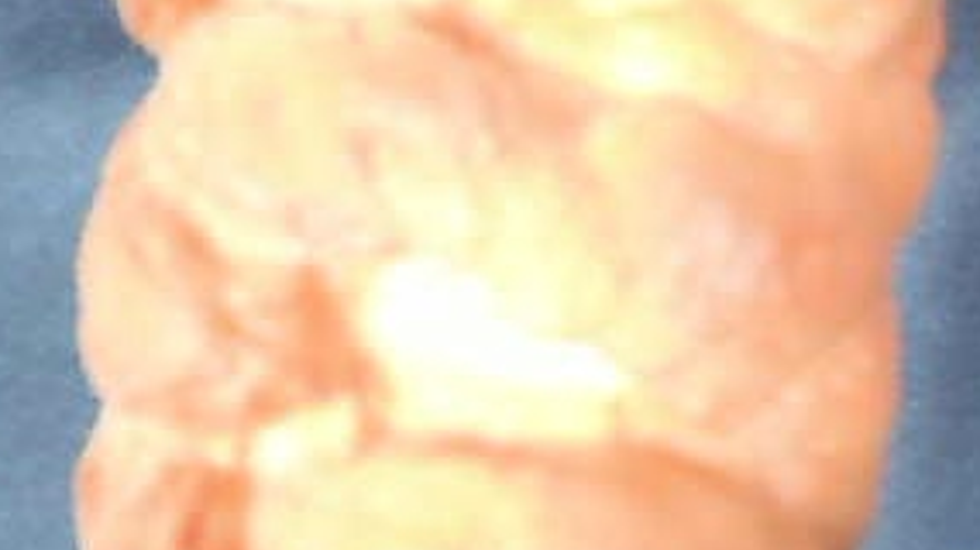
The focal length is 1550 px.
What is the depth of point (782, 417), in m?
0.085
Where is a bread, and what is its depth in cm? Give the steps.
Pixel: (503, 273)
Endpoints: (93, 393), (872, 509)
Size in the image = sqrt((872 - 93)^2 + (509 - 393)^2) = 788 px
Real size: about 4.5 cm
Depth = focal length * real size / size in the image = 1550 * 4.5 / 788 = 8.9 cm
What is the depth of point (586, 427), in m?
0.083
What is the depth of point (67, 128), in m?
0.355
